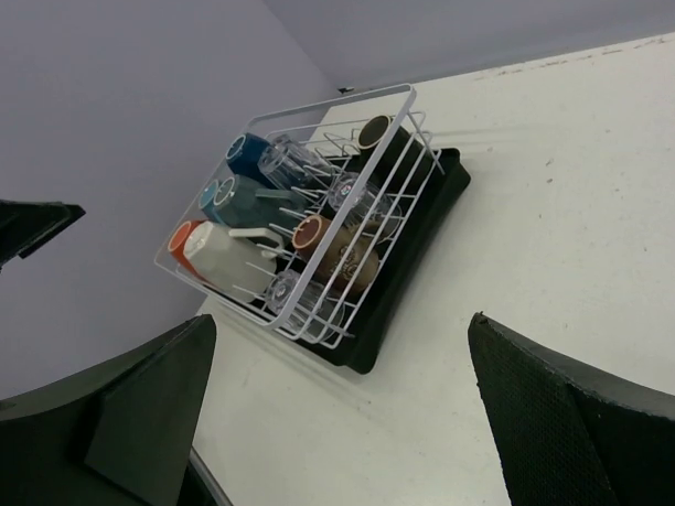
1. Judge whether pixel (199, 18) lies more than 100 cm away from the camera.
no
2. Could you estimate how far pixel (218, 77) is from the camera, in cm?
That's 82.9 cm.
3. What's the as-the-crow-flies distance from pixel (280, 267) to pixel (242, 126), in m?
It comes to 0.386 m.
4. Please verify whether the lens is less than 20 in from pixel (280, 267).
no
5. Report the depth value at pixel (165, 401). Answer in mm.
About 106 mm.
